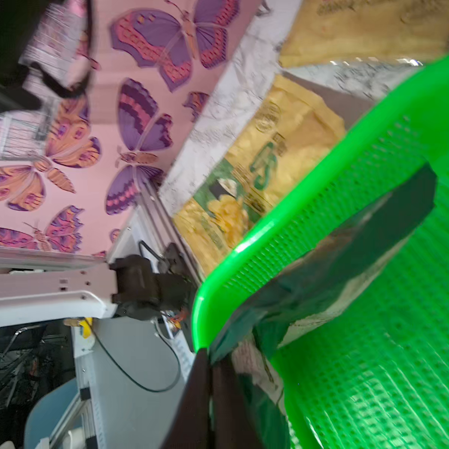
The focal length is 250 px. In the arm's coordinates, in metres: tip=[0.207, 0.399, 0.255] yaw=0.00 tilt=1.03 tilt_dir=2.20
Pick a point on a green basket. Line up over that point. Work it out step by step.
Green basket: pixel (445, 362)
Where the gripper would land: (377, 328)
Error right in the picture ≈ 0.048 m
Error up in the picture ≈ -0.023 m
Picture right, in the arm's axes = (cos(yaw), sin(yaw)) = (cos(0.00), sin(0.00)) = (1.000, 0.000)
Picture up, in the arm's axes = (-sin(yaw), cos(yaw)) = (0.000, 1.000)
Move = error right · picture right + error up · picture up = 0.048 · (1.000, 0.000) + (-0.023) · (0.000, 1.000) = (0.048, -0.023) m
Target = tip + move = (0.207, 0.399) + (0.048, -0.023) = (0.255, 0.376) m
Length of the move = √(0.048² + (-0.023)²) = 0.053 m
Lined up before moving (within 0.02 m)? 0.053 ≥ 0.02, so no
